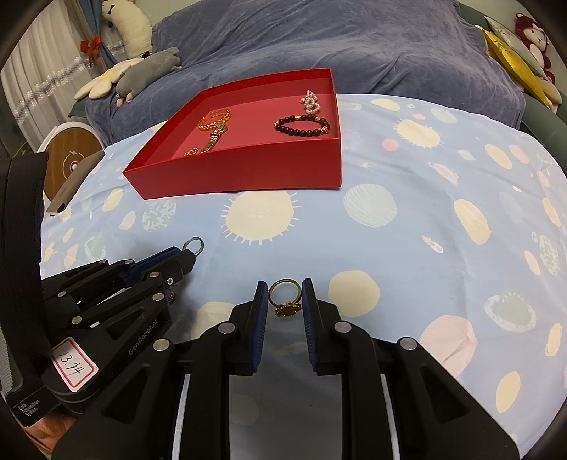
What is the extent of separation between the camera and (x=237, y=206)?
0.649ft

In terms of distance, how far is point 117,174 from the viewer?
12.00 inches

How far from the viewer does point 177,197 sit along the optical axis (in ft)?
0.728

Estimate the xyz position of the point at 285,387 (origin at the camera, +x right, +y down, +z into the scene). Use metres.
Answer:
(0.001, 0.095, 0.106)

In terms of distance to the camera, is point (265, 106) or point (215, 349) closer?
point (215, 349)

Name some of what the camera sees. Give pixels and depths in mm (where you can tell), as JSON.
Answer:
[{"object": "gold ring", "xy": [284, 297]}, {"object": "red tray", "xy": [248, 173], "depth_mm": 185}]

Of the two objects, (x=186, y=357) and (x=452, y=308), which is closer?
(x=186, y=357)

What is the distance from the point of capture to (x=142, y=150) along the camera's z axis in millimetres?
226

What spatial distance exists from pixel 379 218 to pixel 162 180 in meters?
0.214

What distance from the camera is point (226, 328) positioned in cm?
7.7

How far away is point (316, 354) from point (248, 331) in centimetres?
2.8

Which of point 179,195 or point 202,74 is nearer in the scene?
point 179,195

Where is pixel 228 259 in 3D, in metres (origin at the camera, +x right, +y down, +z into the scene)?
(-0.043, 0.023, 0.167)

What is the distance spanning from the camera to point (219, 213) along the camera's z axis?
197 millimetres

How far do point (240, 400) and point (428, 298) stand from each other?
14.0 cm

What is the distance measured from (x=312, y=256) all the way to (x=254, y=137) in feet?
0.611

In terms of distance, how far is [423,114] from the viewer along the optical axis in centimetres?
25.0

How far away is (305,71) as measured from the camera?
0.286 m
